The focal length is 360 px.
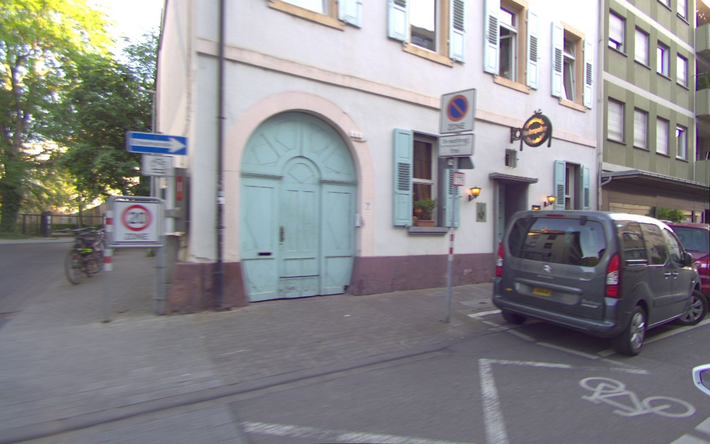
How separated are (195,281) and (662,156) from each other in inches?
703

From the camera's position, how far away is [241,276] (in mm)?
6191

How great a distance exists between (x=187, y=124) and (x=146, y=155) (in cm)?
79

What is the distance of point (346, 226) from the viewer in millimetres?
7317

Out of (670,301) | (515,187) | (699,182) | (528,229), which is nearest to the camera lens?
(528,229)

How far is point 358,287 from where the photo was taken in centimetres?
714

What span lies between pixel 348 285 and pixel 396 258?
1.18m

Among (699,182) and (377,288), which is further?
(699,182)

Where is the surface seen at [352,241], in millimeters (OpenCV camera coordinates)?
(-98, 319, 7361)

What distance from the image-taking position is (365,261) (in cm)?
724

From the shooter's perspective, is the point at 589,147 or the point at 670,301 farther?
the point at 589,147

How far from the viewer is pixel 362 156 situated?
7.24 m

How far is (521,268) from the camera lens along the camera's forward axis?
5.19m

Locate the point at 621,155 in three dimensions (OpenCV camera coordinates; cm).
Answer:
(935, -234, 1292)

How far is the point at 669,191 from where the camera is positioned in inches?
598

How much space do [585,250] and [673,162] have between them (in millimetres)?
15102

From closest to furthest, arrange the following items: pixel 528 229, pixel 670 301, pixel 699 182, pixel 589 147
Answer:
pixel 528 229 → pixel 670 301 → pixel 589 147 → pixel 699 182

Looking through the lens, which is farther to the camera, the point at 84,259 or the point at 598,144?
the point at 598,144

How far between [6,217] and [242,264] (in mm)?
29574

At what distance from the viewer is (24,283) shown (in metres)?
7.61

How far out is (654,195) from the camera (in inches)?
567

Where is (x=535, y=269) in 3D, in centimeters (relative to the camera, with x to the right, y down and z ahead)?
(246, 59, 504)

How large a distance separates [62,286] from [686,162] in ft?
74.2
